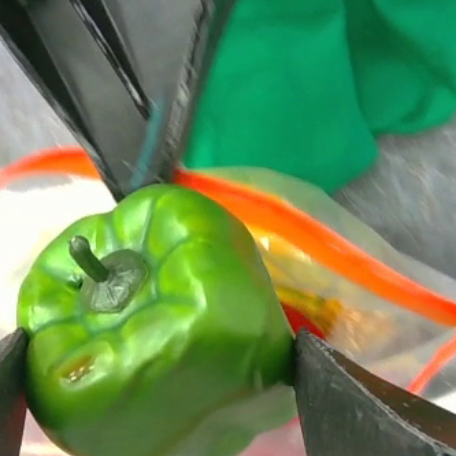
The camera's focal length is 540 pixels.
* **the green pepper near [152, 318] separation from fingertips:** 25 mm.
